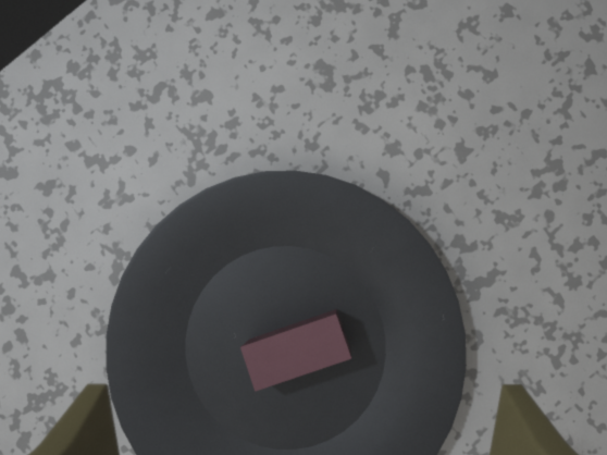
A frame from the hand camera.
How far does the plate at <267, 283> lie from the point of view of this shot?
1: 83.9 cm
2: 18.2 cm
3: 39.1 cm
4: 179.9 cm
3
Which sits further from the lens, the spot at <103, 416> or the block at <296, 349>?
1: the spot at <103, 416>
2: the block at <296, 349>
2
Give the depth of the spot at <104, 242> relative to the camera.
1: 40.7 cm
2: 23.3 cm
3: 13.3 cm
1
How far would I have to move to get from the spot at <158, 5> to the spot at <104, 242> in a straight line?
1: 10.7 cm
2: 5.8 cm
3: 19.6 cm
3
